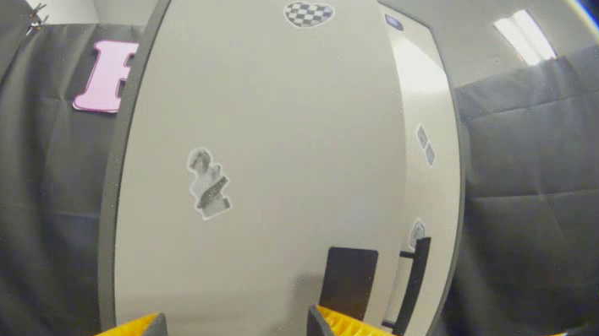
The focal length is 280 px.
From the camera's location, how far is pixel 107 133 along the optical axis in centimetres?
71.1

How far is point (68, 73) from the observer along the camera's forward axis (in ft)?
2.166

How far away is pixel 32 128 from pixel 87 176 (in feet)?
0.984

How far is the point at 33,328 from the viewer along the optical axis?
40.2 cm

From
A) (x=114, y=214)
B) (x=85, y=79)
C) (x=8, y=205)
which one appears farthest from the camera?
(x=85, y=79)

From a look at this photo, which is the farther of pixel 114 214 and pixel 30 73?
pixel 30 73

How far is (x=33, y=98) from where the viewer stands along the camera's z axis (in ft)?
1.862

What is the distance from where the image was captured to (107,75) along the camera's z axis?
2.432 ft

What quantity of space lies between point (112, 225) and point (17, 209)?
710 mm

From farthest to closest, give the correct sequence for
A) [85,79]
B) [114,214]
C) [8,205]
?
[85,79], [8,205], [114,214]

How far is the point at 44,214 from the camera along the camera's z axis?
53.9 centimetres

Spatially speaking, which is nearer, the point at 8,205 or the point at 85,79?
the point at 8,205

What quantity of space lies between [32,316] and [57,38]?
1249 mm

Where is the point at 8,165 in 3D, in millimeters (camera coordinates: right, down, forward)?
(-905, -27, 482)

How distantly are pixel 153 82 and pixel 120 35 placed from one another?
92.0 cm

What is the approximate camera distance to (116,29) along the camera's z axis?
795mm

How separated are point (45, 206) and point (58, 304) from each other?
0.385 metres

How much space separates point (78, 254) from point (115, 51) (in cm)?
86.5

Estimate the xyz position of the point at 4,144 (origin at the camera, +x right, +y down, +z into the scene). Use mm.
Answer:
(-940, -109, 478)

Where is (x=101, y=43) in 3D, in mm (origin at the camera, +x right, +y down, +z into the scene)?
(-729, -587, 745)

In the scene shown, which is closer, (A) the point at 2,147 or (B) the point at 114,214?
(B) the point at 114,214

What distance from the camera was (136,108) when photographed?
254 mm

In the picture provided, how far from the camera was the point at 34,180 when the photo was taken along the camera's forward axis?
0.538 m
